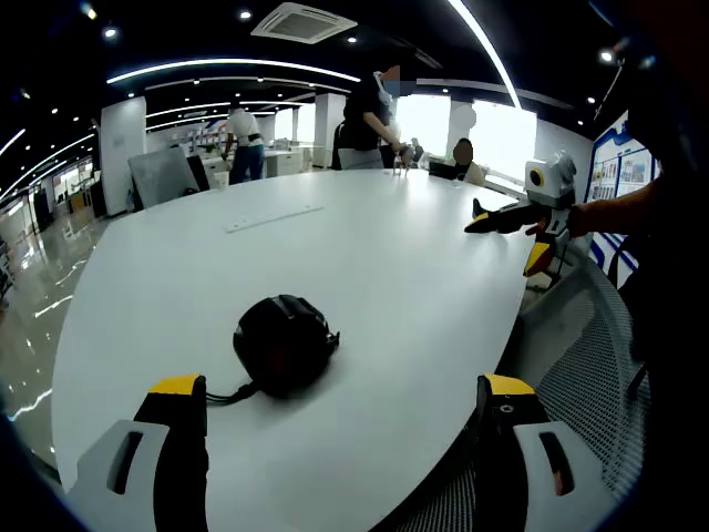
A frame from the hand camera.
the point at (263, 142) range from camera - 248.7 centimetres.
the point at (461, 412) range from camera - 18.8 centimetres.
the point at (285, 267) range from camera - 39.9 centimetres.
the point at (268, 85) range from camera - 425.0 centimetres.
the point at (318, 262) range from camera - 42.4 centimetres.
the point at (360, 466) range from camera - 14.7 centimetres.
